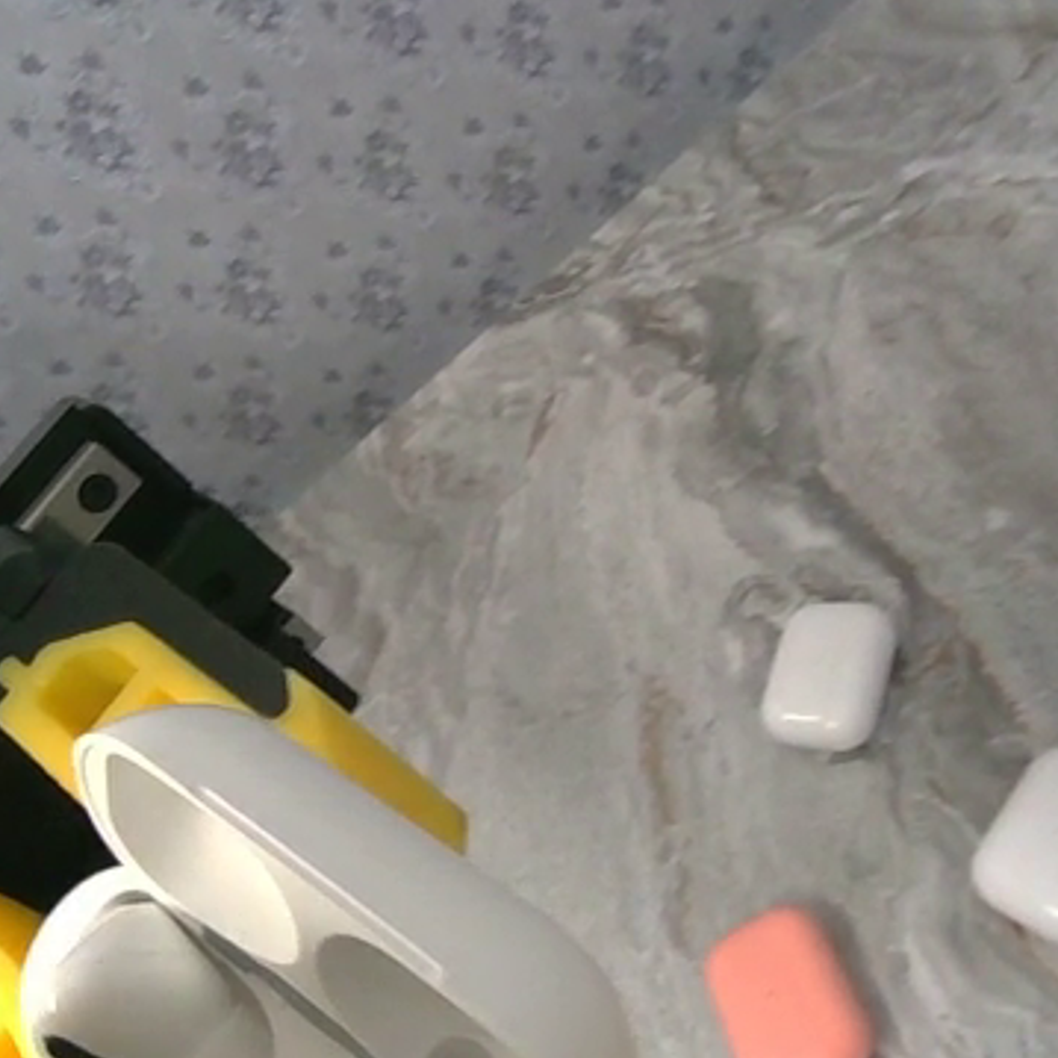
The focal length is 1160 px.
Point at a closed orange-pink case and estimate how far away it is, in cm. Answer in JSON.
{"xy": [785, 1003], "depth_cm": 36.8}
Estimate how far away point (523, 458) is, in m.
0.633
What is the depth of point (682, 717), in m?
0.479
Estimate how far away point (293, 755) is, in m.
0.102
